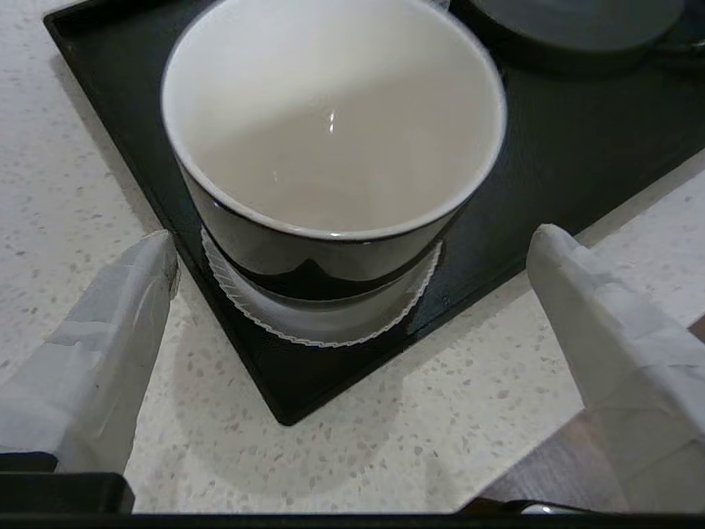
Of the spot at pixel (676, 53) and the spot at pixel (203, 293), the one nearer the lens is the spot at pixel (203, 293).
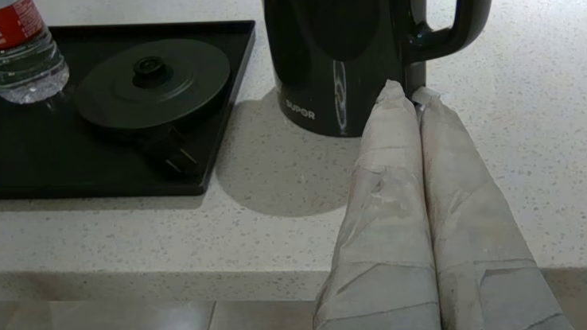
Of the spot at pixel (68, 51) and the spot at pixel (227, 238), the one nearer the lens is the spot at pixel (227, 238).
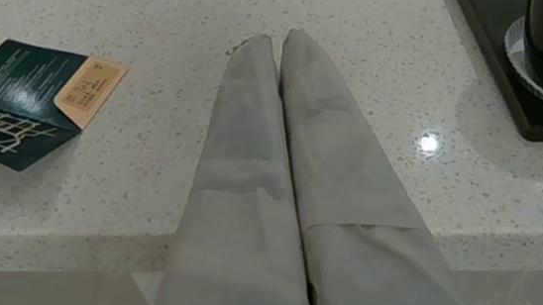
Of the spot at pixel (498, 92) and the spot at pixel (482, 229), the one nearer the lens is the spot at pixel (482, 229).
